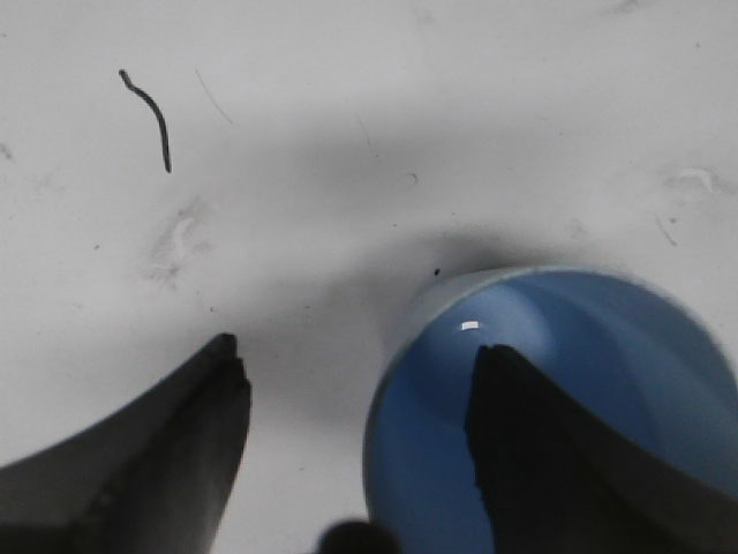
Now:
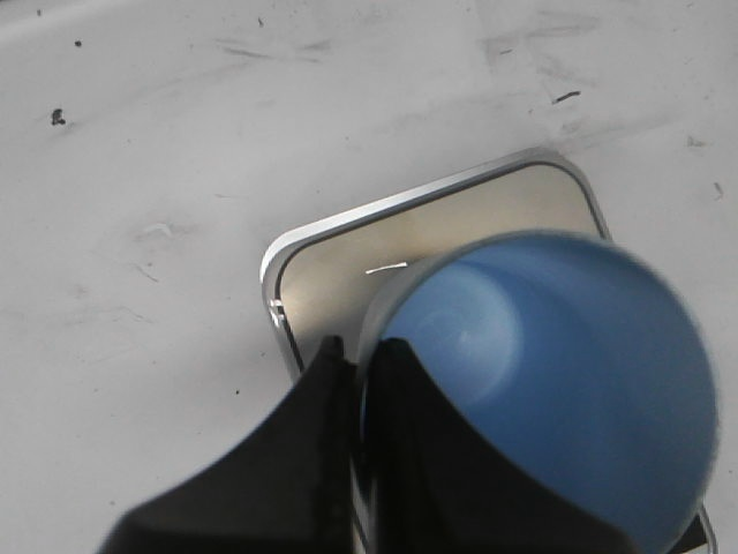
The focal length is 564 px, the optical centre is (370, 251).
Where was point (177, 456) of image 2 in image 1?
hidden
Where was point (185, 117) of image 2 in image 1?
out of view
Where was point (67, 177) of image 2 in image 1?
[603, 74]
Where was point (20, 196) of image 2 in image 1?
[538, 84]
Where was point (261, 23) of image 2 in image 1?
out of view
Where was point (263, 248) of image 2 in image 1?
out of view
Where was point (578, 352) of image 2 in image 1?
out of view
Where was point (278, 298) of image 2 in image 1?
out of view
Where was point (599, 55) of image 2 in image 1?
out of view
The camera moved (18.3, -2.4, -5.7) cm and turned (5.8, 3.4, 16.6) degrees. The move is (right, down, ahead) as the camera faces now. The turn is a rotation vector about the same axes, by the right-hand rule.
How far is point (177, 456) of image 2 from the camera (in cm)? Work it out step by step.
In image 1: hidden, so can't triangulate
Depth ≈ 24.8 cm
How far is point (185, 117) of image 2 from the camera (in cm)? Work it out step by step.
In image 1: out of view, so can't triangulate
Depth ≈ 26.0 cm
